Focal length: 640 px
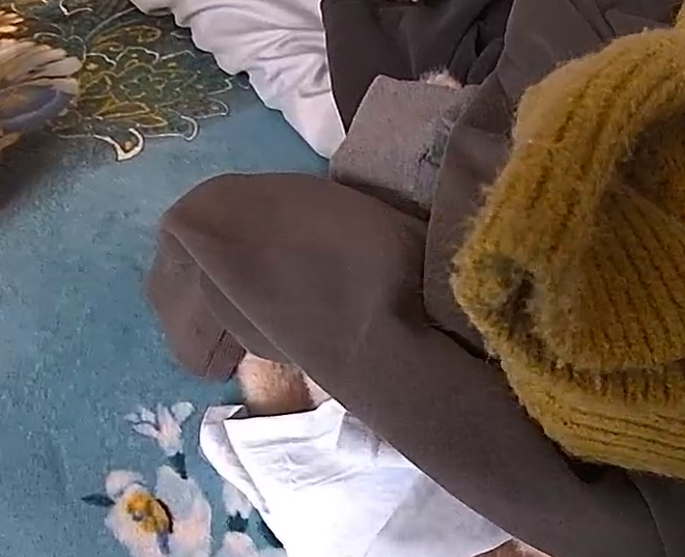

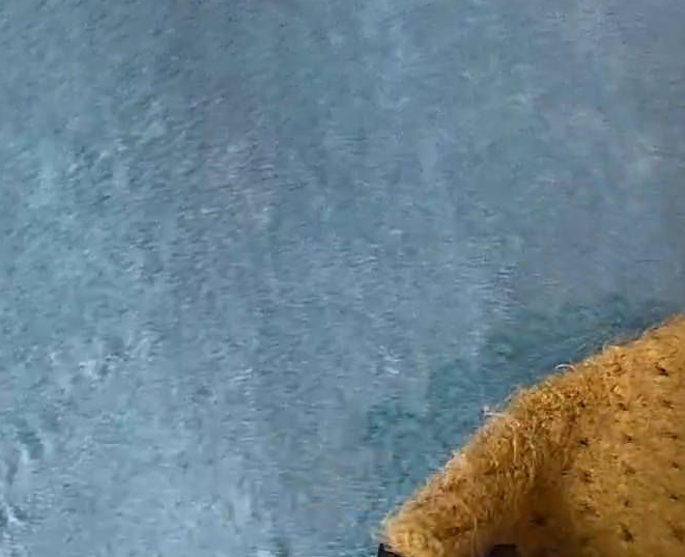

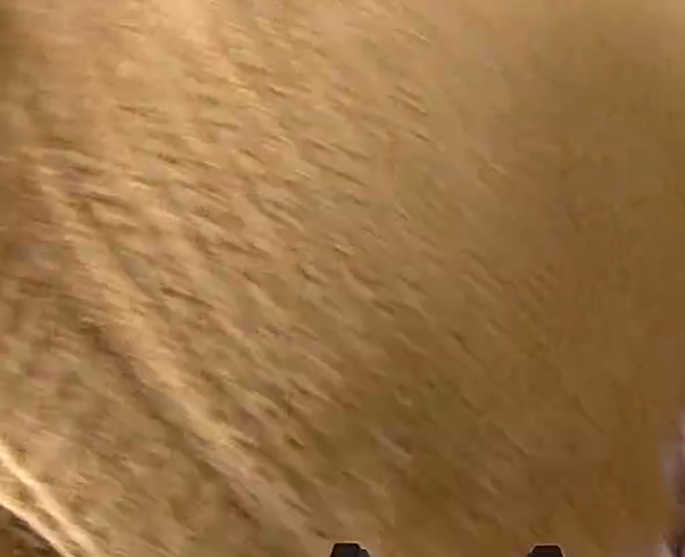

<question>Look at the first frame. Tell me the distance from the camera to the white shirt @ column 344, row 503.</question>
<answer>22.5 centimeters</answer>
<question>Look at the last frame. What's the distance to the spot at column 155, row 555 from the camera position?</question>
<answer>12.8 centimeters</answer>
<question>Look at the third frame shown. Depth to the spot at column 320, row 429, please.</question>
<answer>14.9 centimeters</answer>
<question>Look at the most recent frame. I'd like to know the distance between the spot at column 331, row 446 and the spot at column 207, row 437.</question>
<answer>3.0 centimeters</answer>
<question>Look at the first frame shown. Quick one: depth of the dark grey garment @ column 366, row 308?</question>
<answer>23.4 centimeters</answer>
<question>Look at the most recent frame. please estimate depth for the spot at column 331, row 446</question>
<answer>14.9 centimeters</answer>
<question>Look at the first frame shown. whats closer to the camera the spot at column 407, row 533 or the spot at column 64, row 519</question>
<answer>the spot at column 407, row 533</answer>
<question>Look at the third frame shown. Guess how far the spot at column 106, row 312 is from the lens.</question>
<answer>13.8 centimeters</answer>
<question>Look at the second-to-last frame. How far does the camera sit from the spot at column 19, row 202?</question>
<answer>13.0 centimeters</answer>
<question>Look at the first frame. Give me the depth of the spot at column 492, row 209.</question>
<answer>9.4 centimeters</answer>
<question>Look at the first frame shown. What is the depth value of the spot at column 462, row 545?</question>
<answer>20.0 centimeters</answer>
